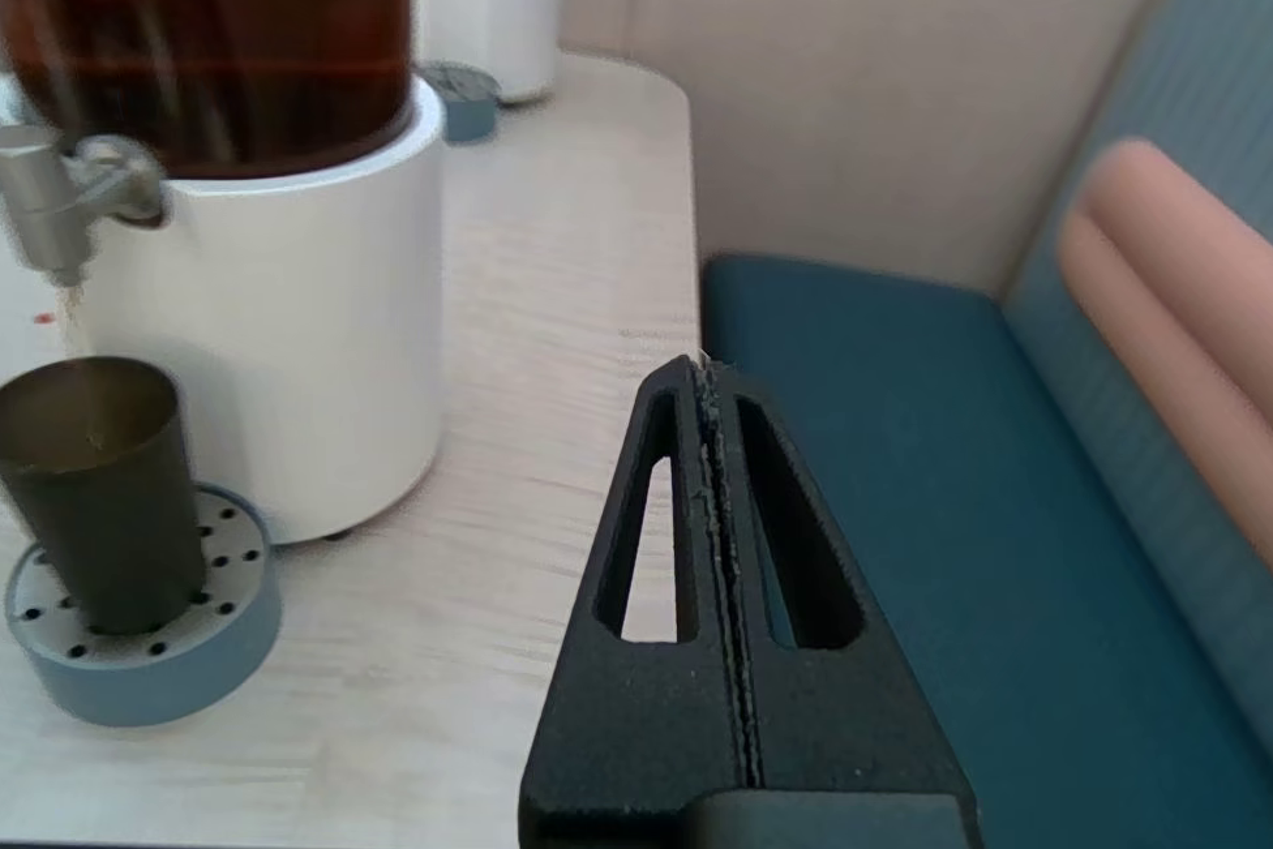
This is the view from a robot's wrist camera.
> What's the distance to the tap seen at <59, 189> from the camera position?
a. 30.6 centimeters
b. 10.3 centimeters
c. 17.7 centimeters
a
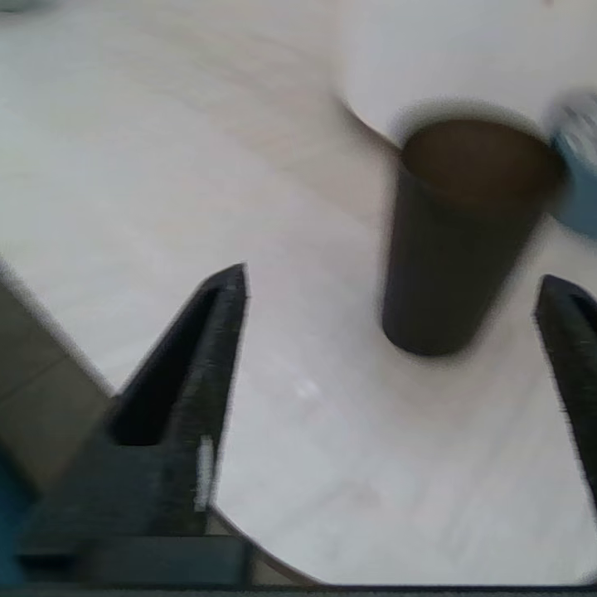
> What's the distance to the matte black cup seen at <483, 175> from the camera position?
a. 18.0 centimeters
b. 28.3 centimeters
b
